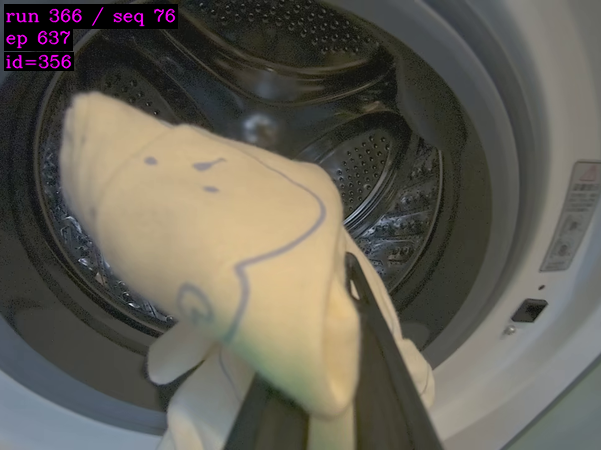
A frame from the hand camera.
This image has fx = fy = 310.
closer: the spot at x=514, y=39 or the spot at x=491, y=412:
the spot at x=514, y=39
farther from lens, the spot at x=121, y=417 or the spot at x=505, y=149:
the spot at x=121, y=417
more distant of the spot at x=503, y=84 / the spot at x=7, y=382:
the spot at x=7, y=382
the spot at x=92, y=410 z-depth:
219 mm
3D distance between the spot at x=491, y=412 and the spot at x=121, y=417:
294 mm
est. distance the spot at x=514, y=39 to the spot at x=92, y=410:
324 mm
